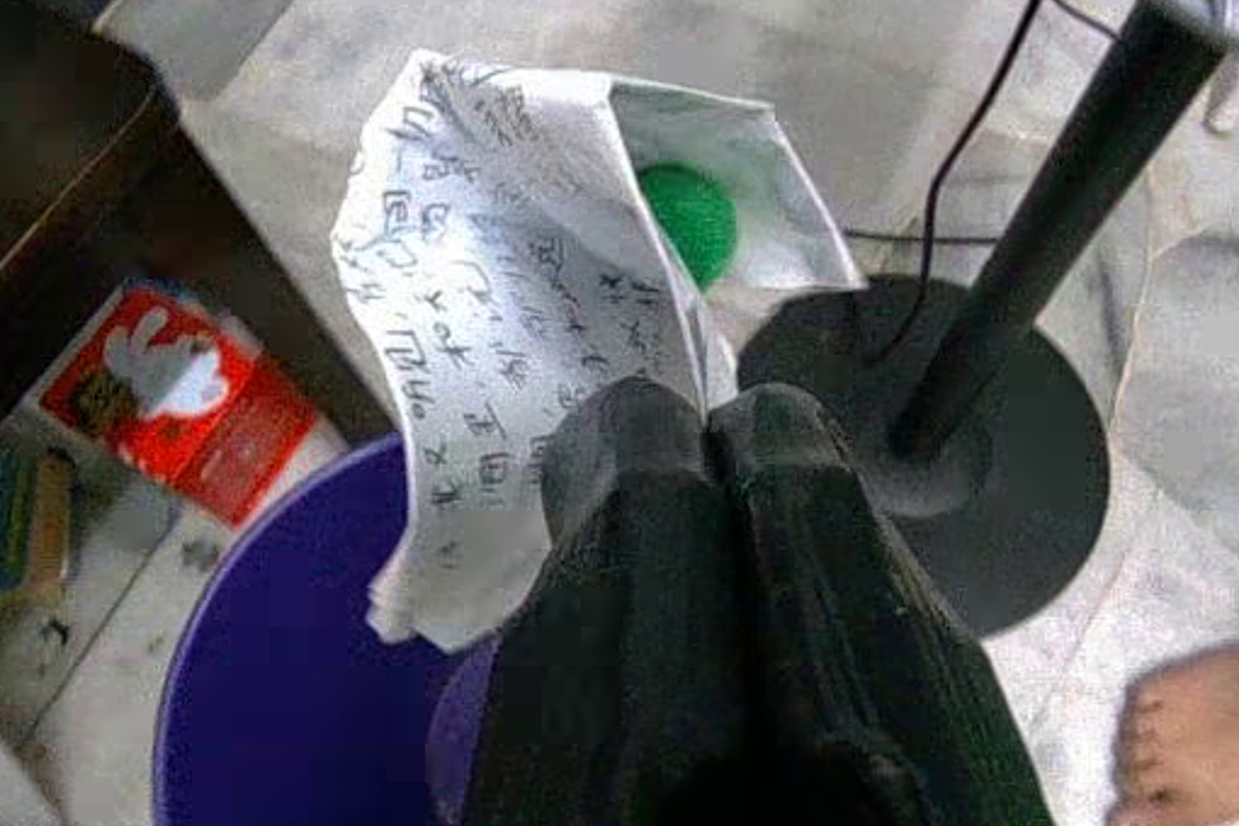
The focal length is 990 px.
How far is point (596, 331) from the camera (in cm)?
13.4
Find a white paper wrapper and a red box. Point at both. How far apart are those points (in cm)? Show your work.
White paper wrapper: at (513, 278), depth ≈ 13.3 cm
Red box: at (185, 399), depth ≈ 69.2 cm
Difference across the image ≈ 28.5 cm
Depth difference = 69.2 − 13.3 = 55.9 cm
Total distance = √(difference across the image² + depth difference²) = √(28.5² + 55.9²) = 62.7 cm
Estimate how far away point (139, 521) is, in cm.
77.5
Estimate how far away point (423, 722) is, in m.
0.68
